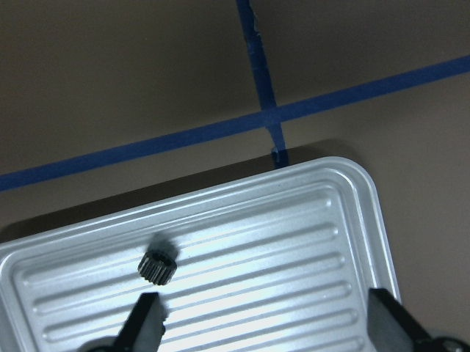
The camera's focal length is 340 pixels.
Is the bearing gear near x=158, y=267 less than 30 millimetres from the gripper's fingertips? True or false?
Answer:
False.
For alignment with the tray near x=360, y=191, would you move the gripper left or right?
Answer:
Confirmed: right.
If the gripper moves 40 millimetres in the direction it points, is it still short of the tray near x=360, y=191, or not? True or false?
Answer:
True.
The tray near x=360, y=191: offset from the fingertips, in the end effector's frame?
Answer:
It's 65 millimetres right, 43 millimetres up and 58 millimetres forward.
